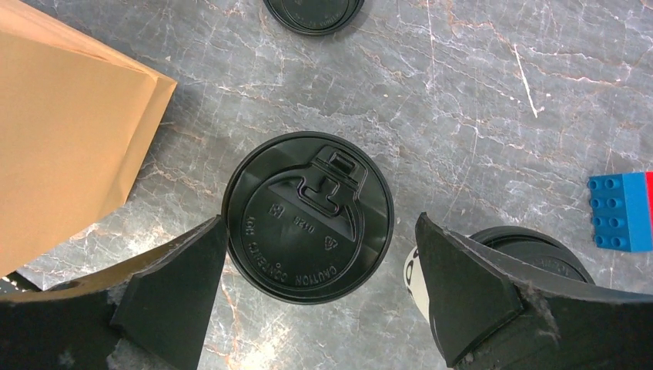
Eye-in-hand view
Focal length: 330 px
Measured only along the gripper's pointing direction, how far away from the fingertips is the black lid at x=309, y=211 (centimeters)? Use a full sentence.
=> Along the tool axis, the black lid at x=309, y=211 sits beyond the tool tip by 1.1 centimeters.
